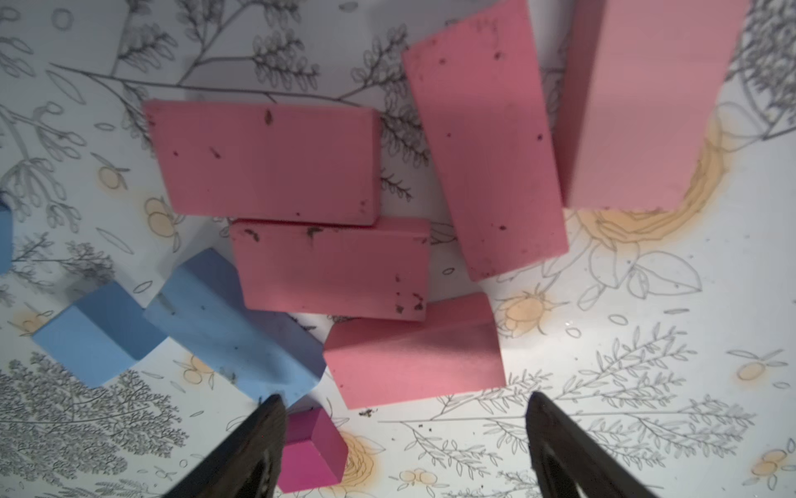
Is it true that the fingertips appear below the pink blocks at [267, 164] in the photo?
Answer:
yes
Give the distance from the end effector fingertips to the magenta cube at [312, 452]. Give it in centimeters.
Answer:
5.3 centimeters
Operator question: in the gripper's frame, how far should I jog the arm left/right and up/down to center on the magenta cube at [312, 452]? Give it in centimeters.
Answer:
left: 3.8 centimeters, then down: 3.6 centimeters
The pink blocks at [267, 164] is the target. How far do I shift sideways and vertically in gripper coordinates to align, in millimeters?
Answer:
left: 36 millimeters, then up: 73 millimeters
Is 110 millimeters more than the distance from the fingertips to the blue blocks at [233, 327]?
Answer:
yes
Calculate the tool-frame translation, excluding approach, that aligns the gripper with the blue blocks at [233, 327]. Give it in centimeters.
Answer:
left: 5.8 centimeters, then up: 2.2 centimeters
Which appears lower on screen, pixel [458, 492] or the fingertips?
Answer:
pixel [458, 492]
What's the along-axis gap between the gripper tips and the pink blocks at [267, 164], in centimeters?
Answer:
1.4 centimeters
